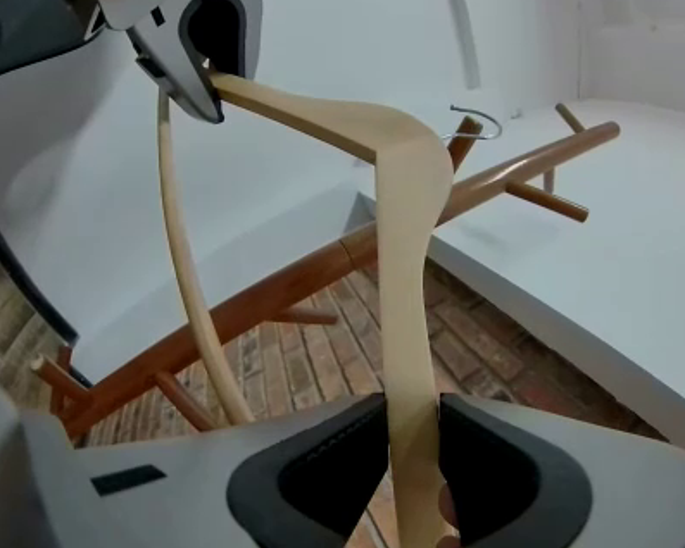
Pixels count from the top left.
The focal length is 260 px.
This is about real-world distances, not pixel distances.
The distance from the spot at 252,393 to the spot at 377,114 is 605 mm.
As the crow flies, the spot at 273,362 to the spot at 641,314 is 694 mm.
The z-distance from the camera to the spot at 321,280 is 220 mm.
